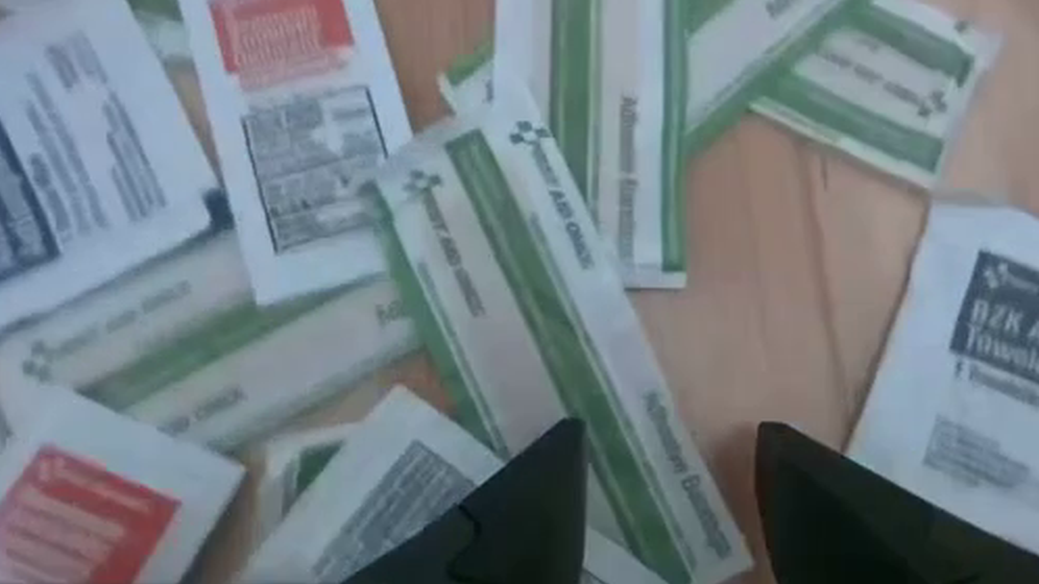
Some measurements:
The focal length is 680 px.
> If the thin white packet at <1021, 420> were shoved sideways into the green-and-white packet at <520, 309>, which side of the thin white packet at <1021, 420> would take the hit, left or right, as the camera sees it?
Left
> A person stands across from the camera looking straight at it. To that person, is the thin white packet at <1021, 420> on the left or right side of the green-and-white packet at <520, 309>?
Left
